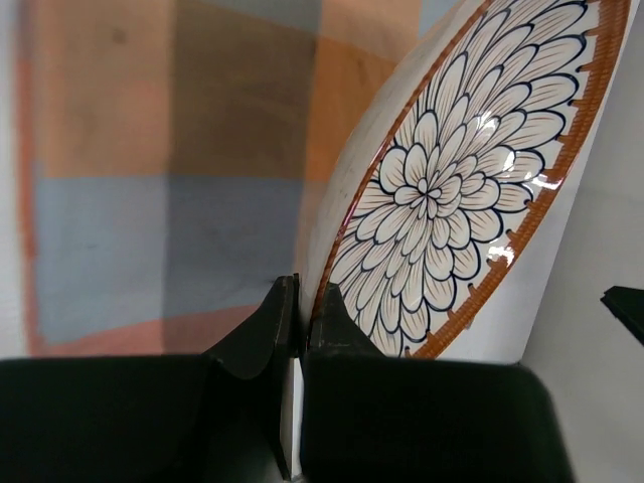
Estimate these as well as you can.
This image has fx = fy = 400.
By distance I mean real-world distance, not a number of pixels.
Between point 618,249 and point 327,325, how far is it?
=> 78.4 cm
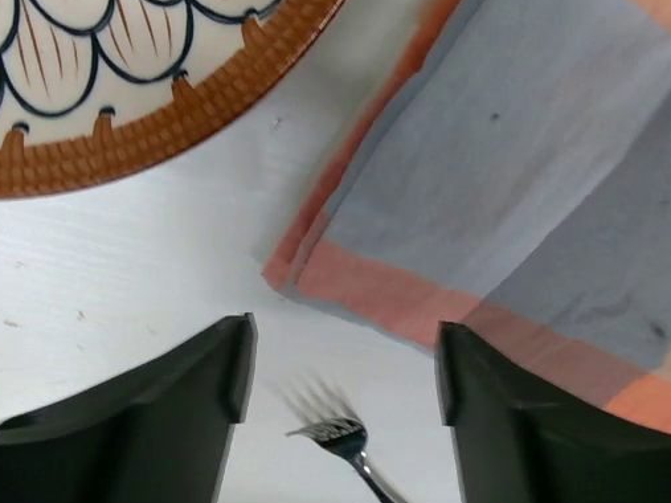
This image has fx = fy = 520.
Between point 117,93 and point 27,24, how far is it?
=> 2.7 cm
